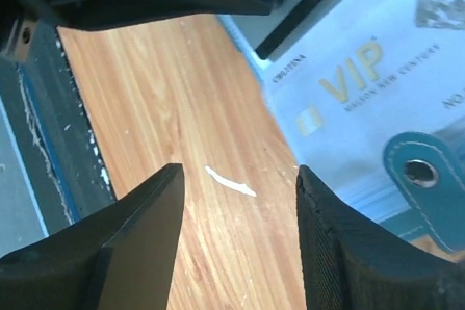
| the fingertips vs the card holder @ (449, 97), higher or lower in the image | lower |
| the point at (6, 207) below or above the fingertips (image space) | below |
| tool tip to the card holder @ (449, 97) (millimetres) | 71 |
